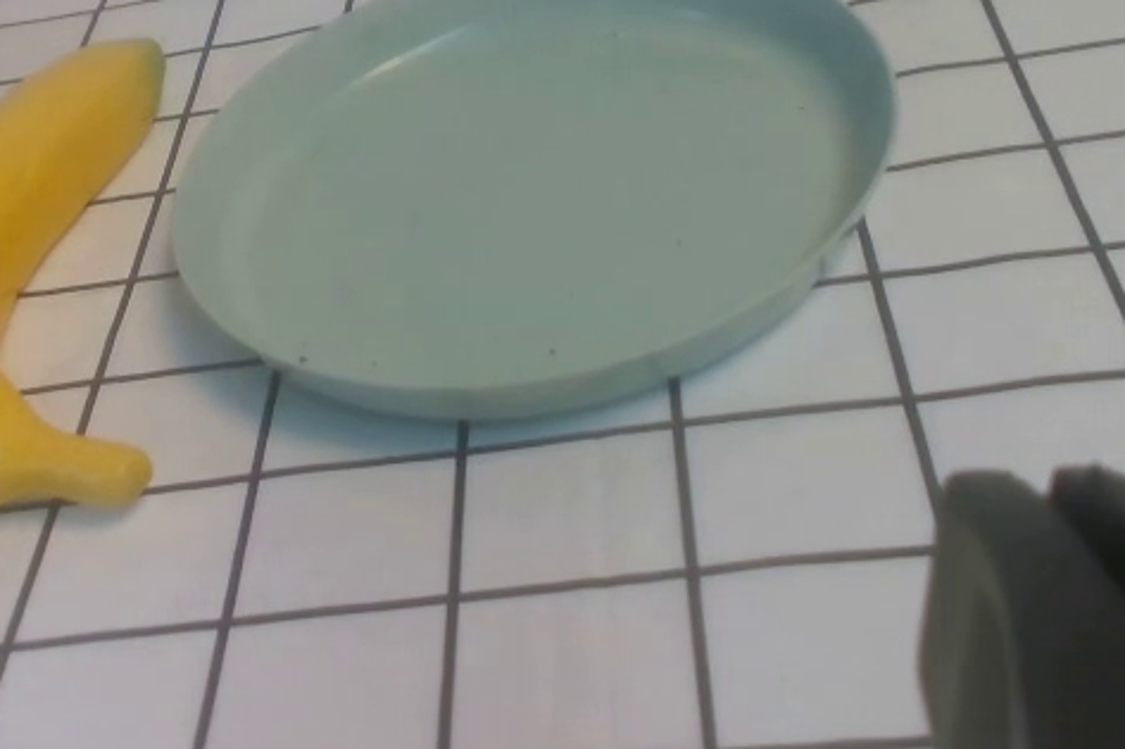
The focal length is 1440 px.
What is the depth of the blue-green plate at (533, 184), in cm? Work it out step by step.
Physical size: about 19.4 cm
Edges: (182, 268), (895, 100)
Apparent size = sqrt((895 - 182)^2 + (268 - 100)^2) = 733 px
Depth = focal length * physical size / apparent size = 1440 * 19.4 / 733 = 38.1 cm
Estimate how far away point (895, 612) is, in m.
0.281
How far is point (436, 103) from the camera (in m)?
0.448
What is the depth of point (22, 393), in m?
0.388
